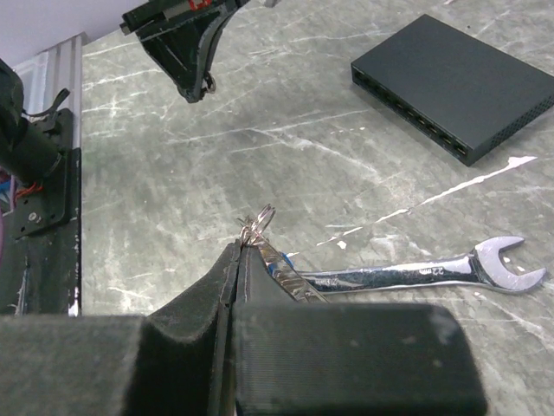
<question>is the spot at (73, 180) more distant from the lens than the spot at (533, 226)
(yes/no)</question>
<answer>Yes.</answer>
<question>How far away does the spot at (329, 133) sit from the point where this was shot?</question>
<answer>Roughly 38.9 centimetres.</answer>
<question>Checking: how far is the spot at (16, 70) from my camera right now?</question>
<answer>Roughly 62.3 centimetres.</answer>
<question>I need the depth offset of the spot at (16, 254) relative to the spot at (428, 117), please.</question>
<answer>Roughly 6.7 centimetres.</answer>
